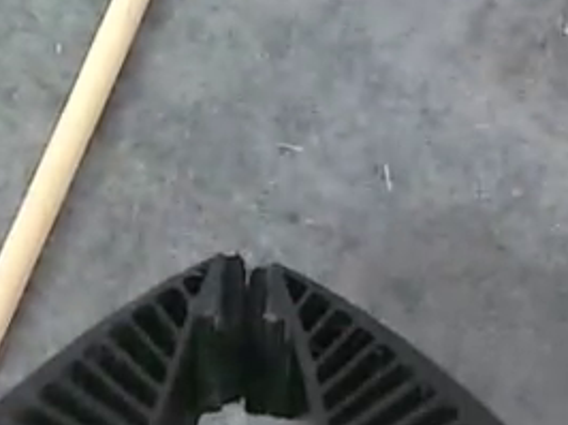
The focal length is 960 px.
Question: If you stretched a string from the spot at pixel (131, 229) straight to the spot at pixel (255, 385), how long would it be, in centimetres? Leave out the unit.
Answer: 5

Question: Which one's nearer, the spot at pixel (77, 372) or the spot at pixel (526, 361)?
Answer: spot at pixel (77, 372)

Question: Compare the depth of the spot at pixel (406, 63) and the spot at pixel (349, 406). Which is farther?
Answer: spot at pixel (406, 63)

Question: How far is the spot at pixel (131, 229) from where the picture was taken, in centimetres? Leave out the unit.
Answer: 16

Question: What's the distance to the spot at pixel (255, 385) from the camera position, in centimetres? Leave out the unit.
Answer: 13

Question: Next, the distance between the spot at pixel (406, 63) and the spot at pixel (349, 406). [centimetres] Leave out the unit.
Answer: 8

